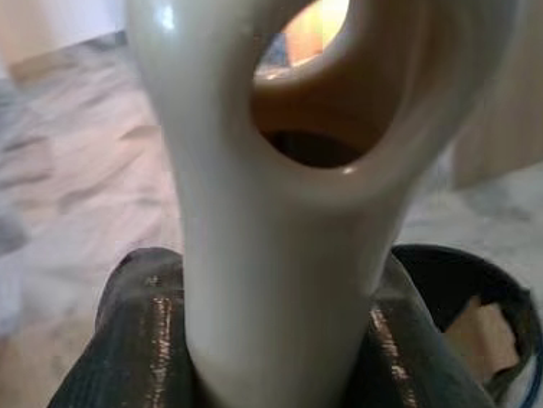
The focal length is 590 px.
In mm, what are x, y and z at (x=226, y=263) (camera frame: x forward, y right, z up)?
(56, -4, -6)

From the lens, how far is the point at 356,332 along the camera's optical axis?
0.207 ft

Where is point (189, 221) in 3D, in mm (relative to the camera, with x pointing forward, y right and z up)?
(57, -8, -2)

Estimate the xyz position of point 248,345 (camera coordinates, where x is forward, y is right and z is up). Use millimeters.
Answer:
(59, -2, -14)

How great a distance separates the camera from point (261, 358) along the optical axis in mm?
60

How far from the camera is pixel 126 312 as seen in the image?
6.9cm

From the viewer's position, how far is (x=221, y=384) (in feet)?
0.208

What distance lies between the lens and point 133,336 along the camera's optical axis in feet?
0.214

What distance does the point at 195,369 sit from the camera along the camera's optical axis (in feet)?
0.215

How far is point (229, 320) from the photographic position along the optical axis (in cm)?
5.8

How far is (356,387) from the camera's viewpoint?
2.65 inches

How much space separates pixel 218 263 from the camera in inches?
2.21
